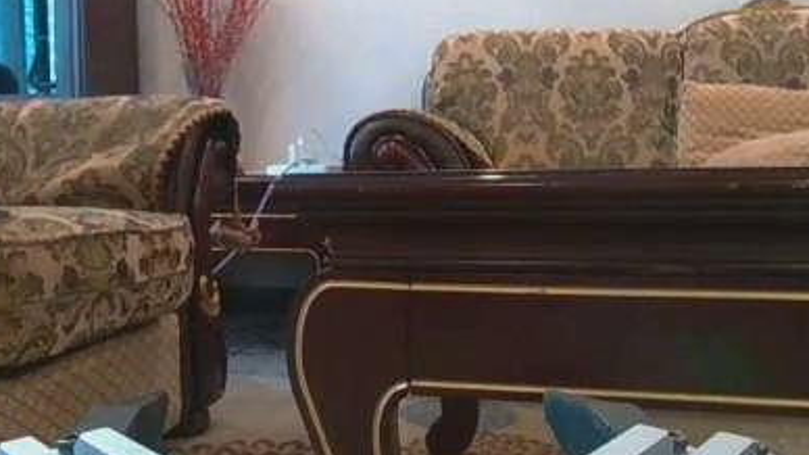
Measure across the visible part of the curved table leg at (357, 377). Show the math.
Actual size ≈ 10.9 cm
Edges: (292, 377), (405, 377)
Size in the image = 405 - 292 = 113 px
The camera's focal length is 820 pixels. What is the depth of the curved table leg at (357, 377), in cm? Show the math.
Depth = focal length × actual size / size in the image = 820 × 10.9 / 113 = 79.1 cm
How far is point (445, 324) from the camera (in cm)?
75.4
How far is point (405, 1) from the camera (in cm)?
282.3
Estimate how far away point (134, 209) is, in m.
1.45
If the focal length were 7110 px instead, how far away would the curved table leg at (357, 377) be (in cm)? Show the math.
Depth = focal length × actual size / size in the image = 7110 × 10.9 / 113 = 685.8 cm
